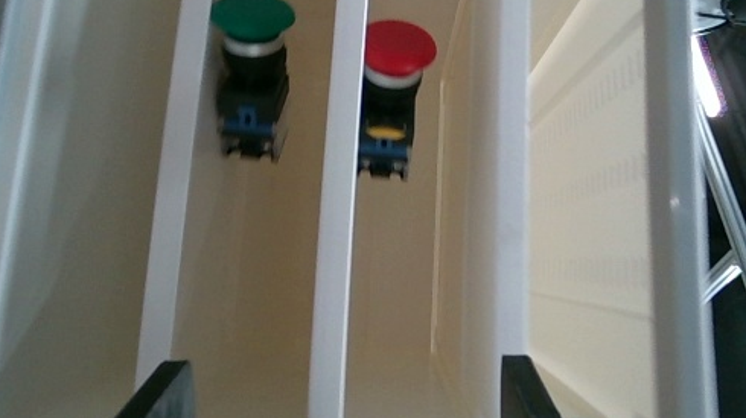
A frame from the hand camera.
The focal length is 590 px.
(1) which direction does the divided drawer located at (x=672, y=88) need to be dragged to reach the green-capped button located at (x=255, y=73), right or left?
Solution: left
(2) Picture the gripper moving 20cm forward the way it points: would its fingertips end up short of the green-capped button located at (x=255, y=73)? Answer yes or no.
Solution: no
